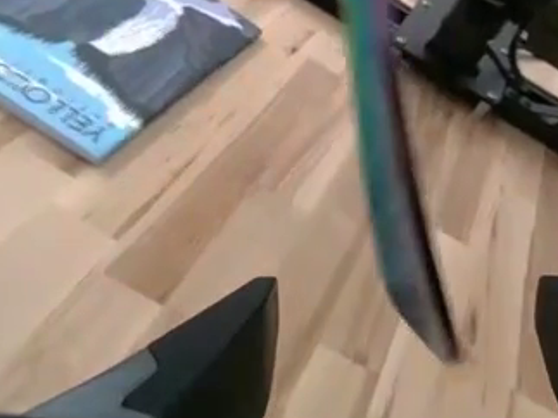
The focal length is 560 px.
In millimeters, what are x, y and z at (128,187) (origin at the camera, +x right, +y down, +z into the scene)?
(-94, -14, 375)

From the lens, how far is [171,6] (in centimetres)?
49.3

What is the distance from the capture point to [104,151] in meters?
0.376

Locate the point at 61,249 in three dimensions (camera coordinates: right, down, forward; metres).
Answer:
(-0.120, 0.023, 0.335)

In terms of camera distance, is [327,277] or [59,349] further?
[327,277]

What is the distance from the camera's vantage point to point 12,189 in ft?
1.151

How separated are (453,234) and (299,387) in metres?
0.193

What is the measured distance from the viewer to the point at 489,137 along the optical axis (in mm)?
546

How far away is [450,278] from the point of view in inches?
16.16

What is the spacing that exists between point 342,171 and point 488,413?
0.208 metres

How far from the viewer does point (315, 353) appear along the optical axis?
0.341m

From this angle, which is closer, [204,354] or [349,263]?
[204,354]

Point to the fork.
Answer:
[384, 151]

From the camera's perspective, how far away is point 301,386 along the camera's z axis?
1.066 ft

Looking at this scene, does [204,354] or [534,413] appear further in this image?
[534,413]

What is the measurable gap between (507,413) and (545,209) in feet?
0.739

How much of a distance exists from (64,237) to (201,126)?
133 mm

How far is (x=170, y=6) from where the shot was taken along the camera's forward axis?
493 millimetres
